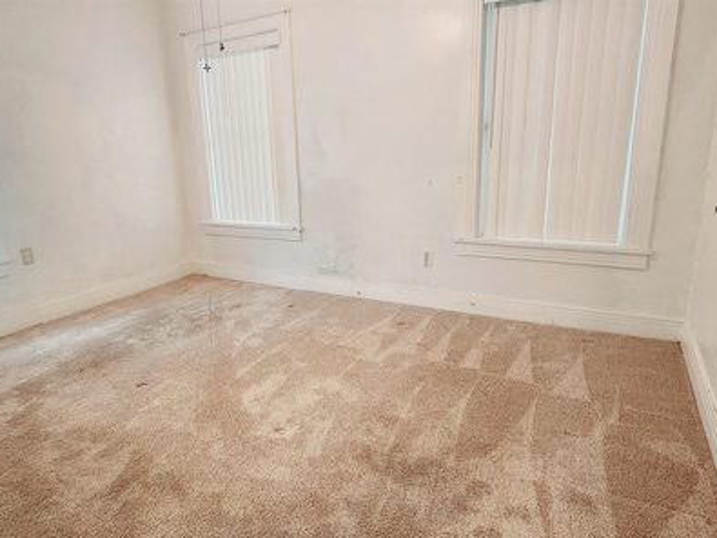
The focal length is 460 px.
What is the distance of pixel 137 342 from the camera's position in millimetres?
2835

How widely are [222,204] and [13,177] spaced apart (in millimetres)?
1615

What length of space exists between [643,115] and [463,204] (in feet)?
3.47

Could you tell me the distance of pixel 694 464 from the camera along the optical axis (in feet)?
5.71

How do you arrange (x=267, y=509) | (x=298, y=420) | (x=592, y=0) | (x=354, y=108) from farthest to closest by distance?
(x=354, y=108) > (x=592, y=0) > (x=298, y=420) > (x=267, y=509)

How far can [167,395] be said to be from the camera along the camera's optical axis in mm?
2200

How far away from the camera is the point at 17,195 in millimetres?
2962

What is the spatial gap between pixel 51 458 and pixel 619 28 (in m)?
3.41

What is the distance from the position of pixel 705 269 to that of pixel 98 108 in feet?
13.3

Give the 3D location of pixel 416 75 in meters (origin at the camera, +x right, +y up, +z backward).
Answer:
(0.37, 1.27, -3.06)

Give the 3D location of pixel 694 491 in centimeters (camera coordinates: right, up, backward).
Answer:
(109, -73, -160)

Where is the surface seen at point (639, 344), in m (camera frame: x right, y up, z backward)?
(1.58, -0.43, -2.76)

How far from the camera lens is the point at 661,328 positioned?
9.24 feet

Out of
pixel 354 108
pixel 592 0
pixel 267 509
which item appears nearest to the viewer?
pixel 267 509

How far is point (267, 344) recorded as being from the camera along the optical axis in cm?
279

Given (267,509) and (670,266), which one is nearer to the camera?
(267,509)

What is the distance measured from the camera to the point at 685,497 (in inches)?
62.2

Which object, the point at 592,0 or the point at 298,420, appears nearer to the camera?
the point at 298,420

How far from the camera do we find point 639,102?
103 inches

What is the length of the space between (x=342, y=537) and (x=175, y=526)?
0.53 meters

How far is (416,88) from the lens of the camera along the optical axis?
3080mm

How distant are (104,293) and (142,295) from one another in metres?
0.31
